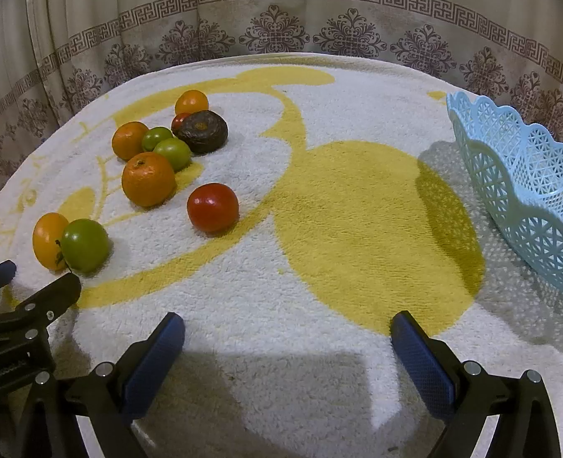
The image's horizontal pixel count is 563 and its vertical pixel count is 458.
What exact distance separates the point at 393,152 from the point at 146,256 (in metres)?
0.197

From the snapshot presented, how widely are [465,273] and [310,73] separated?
1.118ft

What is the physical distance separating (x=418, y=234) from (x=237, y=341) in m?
0.115

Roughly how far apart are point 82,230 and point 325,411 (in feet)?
0.521

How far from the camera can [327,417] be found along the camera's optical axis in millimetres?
82

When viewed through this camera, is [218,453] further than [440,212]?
No

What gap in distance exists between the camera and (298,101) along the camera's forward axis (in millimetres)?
255

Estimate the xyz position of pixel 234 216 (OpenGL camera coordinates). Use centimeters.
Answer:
(-2.6, 0.7, -14.0)

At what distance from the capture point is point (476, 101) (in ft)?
0.521

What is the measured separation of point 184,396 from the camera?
0.088 meters

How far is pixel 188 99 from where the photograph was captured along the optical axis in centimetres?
23.2

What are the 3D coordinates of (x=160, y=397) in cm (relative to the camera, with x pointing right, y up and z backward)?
(-5.5, -7.5, -8.7)

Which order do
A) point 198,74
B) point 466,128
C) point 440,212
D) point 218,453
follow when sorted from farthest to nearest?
point 198,74 > point 440,212 > point 466,128 > point 218,453

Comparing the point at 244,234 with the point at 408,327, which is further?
the point at 244,234

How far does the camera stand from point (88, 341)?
102 mm

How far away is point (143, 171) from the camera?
0.147m

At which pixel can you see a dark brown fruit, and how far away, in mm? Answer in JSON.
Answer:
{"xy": [203, 126], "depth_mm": 194}

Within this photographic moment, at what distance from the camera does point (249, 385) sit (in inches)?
3.63
